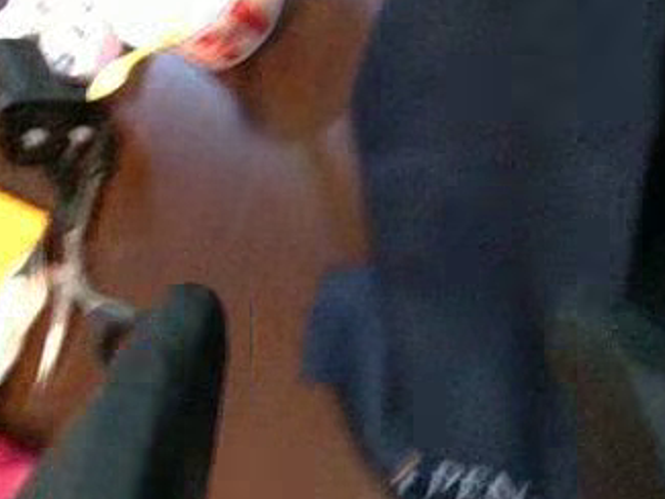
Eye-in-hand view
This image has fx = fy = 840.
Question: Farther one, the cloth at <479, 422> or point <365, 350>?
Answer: Point <365, 350>

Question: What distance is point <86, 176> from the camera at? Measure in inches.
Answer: Roughly 17.1 in

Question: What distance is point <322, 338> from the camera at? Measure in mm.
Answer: Roughly 316 mm

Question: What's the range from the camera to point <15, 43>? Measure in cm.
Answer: Roughly 45.8 cm

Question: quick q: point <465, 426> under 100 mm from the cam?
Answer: Nope

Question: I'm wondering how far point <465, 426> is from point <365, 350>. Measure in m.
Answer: Roughly 0.053 m

